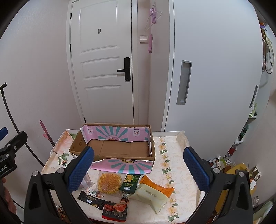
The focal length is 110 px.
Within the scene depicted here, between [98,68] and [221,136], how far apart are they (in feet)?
4.48

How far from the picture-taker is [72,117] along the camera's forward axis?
122.0 centimetres

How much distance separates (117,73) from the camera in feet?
3.61

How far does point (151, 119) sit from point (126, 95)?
457mm

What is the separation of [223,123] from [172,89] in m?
0.47

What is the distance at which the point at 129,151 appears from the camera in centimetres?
45.0

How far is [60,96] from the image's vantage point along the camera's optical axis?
94.5cm

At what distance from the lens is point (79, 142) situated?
1.289ft

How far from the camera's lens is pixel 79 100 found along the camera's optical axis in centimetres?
128.1

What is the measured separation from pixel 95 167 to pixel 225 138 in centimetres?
91.5

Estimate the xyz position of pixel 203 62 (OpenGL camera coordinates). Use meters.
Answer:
(0.272, 0.230, -0.339)

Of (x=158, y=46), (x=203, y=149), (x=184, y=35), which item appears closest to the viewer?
(x=184, y=35)

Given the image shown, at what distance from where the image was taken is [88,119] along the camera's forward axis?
145.4cm

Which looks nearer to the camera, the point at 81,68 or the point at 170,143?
the point at 170,143

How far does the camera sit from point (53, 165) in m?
0.34

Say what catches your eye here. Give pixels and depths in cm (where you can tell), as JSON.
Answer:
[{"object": "white cabinet", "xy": [215, 77], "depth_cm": 37.1}, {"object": "orange packet", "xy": [157, 186], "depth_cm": 27.5}, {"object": "black bar", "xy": [91, 200], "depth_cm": 24.8}, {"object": "red packet", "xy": [114, 211]}, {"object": "pale green packet", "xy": [151, 194], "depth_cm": 24.9}, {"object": "yellow net-patterned snack", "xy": [109, 183]}]

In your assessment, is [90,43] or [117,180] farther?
[90,43]

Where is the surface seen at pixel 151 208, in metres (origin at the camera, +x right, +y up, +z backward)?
(0.042, -0.290, -0.244)
